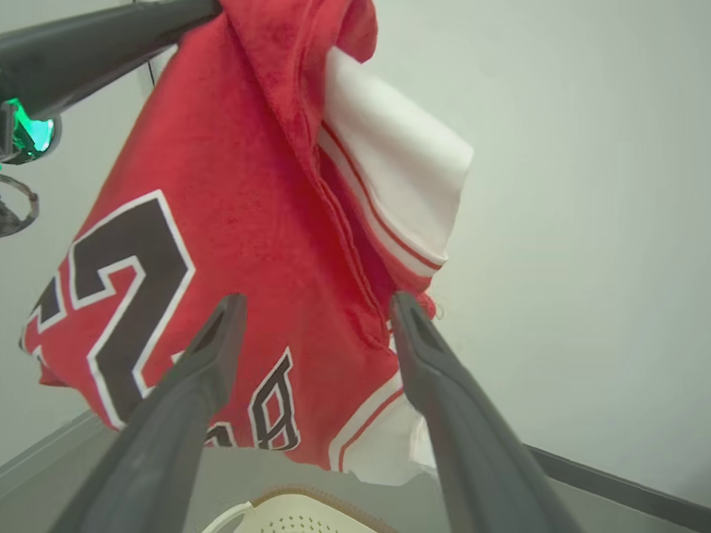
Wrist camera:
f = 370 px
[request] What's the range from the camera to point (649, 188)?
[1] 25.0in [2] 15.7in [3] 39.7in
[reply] 2
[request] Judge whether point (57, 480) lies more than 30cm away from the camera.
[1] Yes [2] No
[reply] 1
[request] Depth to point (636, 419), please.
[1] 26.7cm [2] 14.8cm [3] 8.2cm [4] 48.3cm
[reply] 4
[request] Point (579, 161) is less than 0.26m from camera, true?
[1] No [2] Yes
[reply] 1
